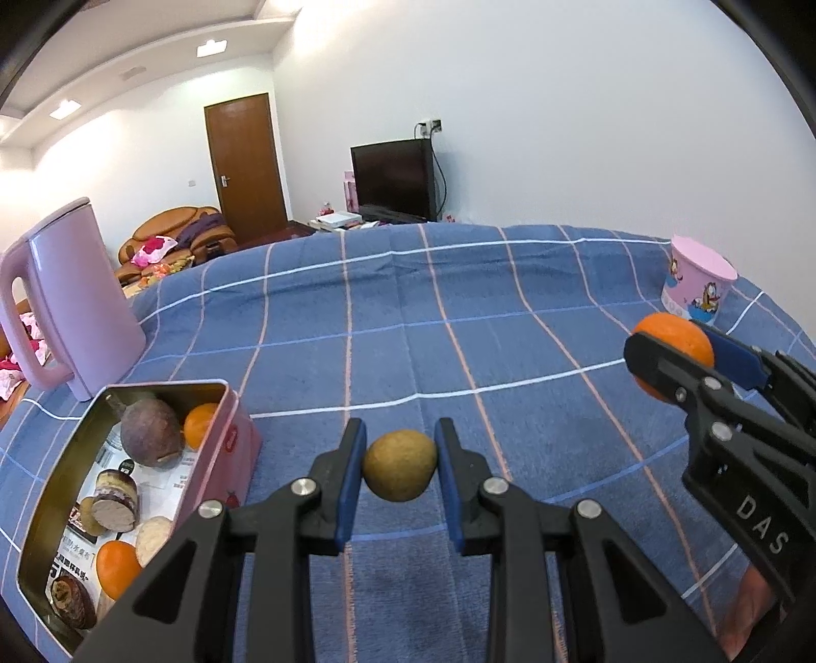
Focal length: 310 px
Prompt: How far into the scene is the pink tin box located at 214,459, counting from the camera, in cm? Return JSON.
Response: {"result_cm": 13.1}

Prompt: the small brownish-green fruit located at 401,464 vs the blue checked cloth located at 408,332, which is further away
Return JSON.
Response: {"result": "blue checked cloth"}

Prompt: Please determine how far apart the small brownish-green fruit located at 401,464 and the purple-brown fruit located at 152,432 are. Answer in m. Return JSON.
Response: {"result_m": 0.168}

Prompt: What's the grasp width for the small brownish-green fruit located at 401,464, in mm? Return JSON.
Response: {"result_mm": 24}

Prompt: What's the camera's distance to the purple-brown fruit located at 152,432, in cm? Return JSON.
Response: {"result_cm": 14.8}

